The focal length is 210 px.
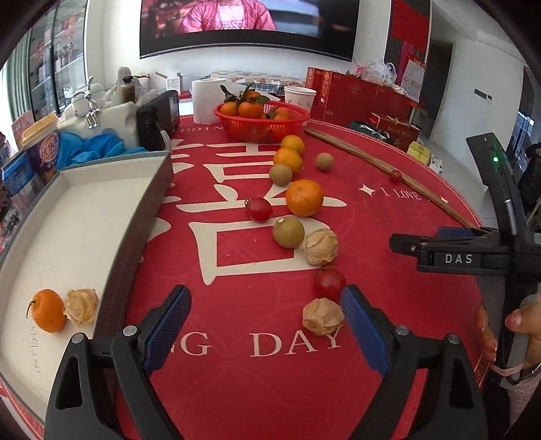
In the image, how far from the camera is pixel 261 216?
0.185 m

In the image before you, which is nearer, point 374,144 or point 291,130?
point 291,130

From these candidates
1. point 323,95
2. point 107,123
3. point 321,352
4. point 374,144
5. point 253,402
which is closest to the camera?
point 253,402

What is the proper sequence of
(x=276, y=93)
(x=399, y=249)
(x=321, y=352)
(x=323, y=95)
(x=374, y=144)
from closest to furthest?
(x=321, y=352) → (x=399, y=249) → (x=374, y=144) → (x=323, y=95) → (x=276, y=93)

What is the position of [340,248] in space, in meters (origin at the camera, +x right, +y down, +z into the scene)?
(0.068, 0.015, 0.180)

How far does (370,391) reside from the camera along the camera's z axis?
0.094 m

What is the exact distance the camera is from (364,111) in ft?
3.974

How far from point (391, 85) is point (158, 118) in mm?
1715

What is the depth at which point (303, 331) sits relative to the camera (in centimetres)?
12.7

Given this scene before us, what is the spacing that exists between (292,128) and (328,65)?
176.7 centimetres

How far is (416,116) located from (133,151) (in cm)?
479.1

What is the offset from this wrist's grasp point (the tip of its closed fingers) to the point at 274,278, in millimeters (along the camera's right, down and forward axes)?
(7, 1, 25)

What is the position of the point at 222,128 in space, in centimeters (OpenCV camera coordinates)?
(-8.4, -20.4, 37.0)

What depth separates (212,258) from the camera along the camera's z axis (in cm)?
16.3

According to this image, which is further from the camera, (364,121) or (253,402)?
(364,121)

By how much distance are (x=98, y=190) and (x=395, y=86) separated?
188.5 centimetres

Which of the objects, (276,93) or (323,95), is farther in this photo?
(276,93)

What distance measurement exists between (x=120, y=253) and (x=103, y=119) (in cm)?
24.6

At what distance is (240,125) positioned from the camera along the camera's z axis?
0.283 m

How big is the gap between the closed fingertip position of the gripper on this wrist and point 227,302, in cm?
3.1

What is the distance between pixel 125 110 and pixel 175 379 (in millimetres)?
322

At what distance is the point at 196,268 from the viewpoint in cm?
15.5

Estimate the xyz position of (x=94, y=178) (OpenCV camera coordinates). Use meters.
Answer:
(-0.232, -0.072, 0.205)

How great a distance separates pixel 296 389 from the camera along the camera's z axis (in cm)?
9.9

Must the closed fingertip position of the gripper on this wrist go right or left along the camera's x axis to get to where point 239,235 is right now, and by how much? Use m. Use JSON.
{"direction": "left", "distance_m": 0.023}

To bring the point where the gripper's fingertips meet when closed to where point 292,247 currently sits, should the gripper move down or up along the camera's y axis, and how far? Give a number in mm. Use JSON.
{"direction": "up", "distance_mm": 22}

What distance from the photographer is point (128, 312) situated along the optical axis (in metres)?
0.121
